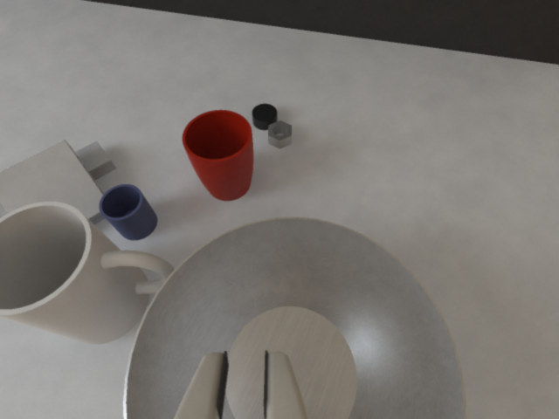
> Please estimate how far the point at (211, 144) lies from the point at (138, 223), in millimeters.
100
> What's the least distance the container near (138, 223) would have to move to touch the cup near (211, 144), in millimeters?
49
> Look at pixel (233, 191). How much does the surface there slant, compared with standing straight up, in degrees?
9
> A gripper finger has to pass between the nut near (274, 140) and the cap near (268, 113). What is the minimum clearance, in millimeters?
5
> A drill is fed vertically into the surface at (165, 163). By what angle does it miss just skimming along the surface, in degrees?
90
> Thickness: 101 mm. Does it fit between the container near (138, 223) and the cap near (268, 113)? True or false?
True.
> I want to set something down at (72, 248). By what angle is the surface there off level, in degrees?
90
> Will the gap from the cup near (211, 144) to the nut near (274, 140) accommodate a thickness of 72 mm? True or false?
False.
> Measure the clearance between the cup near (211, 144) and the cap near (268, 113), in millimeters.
53
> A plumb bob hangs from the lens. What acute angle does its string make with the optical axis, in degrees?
30
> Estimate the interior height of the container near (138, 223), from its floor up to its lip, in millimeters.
37
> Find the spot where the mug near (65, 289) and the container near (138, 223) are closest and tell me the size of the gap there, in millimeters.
20
